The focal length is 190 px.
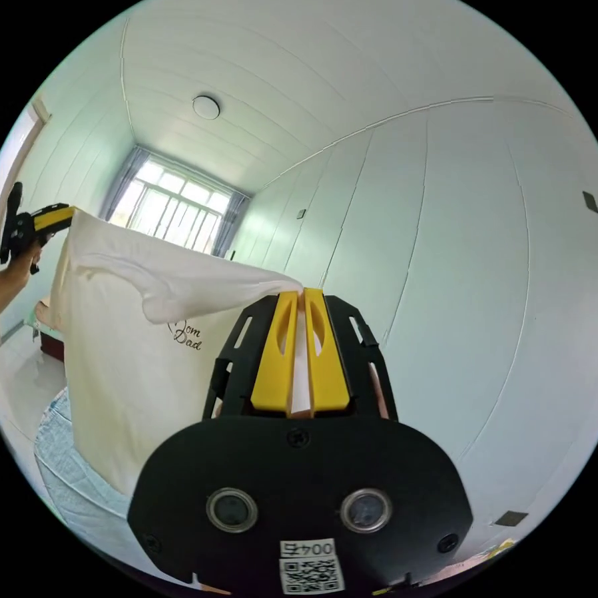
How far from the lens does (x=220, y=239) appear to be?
3.883 m

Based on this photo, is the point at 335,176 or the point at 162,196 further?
the point at 162,196

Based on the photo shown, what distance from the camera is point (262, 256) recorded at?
8.504 ft

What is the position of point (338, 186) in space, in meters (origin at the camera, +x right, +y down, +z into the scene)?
(0.408, -1.153, 1.693)

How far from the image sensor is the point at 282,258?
2.171 metres

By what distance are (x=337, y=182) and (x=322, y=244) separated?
73.7 cm

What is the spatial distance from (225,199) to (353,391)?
4.753 meters

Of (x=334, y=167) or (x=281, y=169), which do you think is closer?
(x=334, y=167)

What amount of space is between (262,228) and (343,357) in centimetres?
312.4

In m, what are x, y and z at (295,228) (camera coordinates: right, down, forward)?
(-0.043, -0.831, 2.115)

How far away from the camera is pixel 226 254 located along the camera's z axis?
13.010 ft

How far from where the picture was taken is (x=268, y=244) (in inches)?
101.16

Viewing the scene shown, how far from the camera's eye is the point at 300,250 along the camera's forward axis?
1926 millimetres

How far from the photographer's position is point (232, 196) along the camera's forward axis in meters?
3.795

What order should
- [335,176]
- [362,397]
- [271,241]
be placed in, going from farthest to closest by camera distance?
[271,241]
[335,176]
[362,397]

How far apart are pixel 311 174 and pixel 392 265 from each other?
1.823 meters

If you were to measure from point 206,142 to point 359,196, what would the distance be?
315.2cm

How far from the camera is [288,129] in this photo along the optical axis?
202.5 centimetres

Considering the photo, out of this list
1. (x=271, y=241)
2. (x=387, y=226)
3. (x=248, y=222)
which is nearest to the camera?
(x=387, y=226)

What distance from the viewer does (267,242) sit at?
2611 millimetres

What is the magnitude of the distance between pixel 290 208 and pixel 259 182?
180.1 cm

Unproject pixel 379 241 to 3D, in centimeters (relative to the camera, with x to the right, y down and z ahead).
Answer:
(58.4, -41.4, 123.3)

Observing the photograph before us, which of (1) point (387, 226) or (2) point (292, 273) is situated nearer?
(1) point (387, 226)
